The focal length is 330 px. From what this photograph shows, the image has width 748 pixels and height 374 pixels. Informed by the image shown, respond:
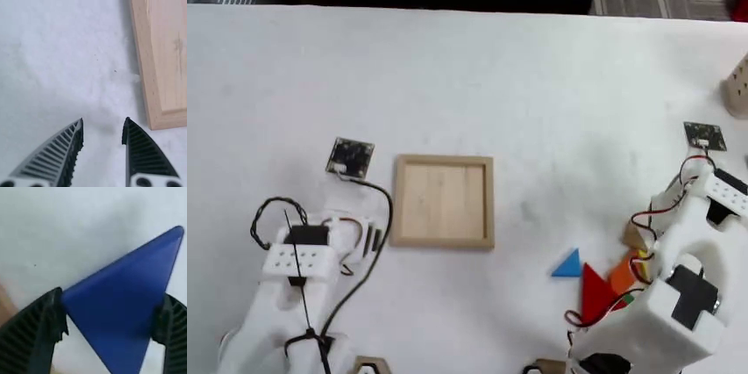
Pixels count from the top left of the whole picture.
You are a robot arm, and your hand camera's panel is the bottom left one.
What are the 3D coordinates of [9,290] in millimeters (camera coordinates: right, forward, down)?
(-32, 129, 4)

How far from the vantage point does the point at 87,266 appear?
0.408ft

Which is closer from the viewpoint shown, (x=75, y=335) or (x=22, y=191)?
(x=22, y=191)

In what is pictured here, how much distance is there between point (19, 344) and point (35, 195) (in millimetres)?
50

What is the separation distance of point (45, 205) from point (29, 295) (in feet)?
0.119

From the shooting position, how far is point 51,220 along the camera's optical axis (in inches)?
4.62

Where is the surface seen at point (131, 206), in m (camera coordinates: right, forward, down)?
(0.014, 0.116, -0.026)

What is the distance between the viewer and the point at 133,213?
0.383 ft

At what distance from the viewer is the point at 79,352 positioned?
0.461 ft

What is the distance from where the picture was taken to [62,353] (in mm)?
140

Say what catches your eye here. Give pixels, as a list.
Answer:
- dark blue triangle (123, 295)

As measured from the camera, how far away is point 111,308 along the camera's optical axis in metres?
0.118

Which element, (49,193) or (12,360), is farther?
(49,193)

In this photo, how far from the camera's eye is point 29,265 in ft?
0.408

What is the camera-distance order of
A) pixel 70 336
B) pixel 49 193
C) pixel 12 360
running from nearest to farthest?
1. pixel 12 360
2. pixel 49 193
3. pixel 70 336

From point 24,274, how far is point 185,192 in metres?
0.066

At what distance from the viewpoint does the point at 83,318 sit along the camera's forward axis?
118mm

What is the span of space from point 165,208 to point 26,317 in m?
0.060
